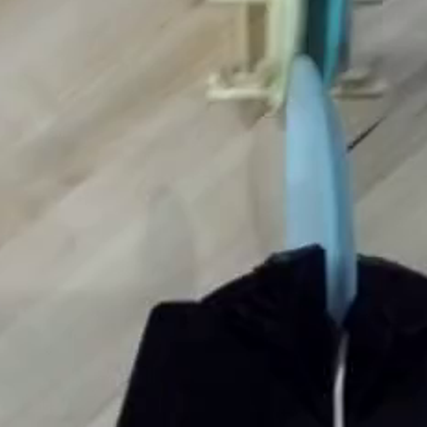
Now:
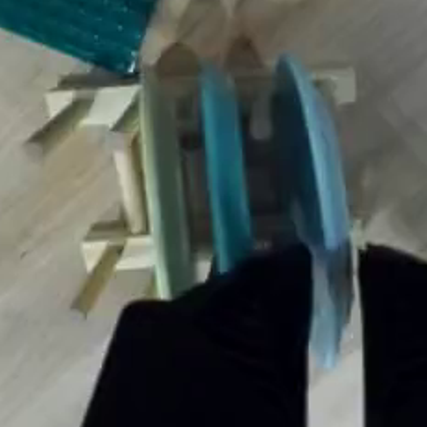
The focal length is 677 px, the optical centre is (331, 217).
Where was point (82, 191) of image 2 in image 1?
[211, 55]
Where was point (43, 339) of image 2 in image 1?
[167, 159]
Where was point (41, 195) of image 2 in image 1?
[186, 55]
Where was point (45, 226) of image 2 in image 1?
[184, 77]
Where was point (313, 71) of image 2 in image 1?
out of view
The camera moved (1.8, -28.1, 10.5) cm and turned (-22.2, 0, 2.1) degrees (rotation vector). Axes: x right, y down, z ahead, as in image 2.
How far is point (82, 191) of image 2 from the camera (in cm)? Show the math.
In image 1: (211, 55)
Lens distortion: small
Without the rotation = (211, 55) rotated by (22.2, 0, -2.1) degrees = (175, -263)
Disparity in y = -263 - 191 = -454 px
Pixels from centre = -263 - 217 = -480 px
Depth = (focal length * move down - pixels from centre * move ahead) / disparity = (677 * (-28.1) - (-480) * 10.5) / (-454) = (-19023.7 - (-5040)) / (-454) = -13983.7 / (-454) = 30.8 cm
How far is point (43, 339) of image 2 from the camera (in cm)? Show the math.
In image 1: (167, 159)
Lens distortion: small
Without the rotation = (167, 159) rotated by (22.2, 0, -2.1) degrees = (140, -122)
Disparity in y = -122 - 339 = -461 px
Pixels from centre = -122 - 217 = -339 px
Depth = (focal length * move down - pixels from centre * move ahead) / disparity = (677 * (-28.1) - (-339) * 10.5) / (-461) = (-19023.7 - (-3559.5)) / (-461) = -15464.2 / (-461) = 33.5 cm
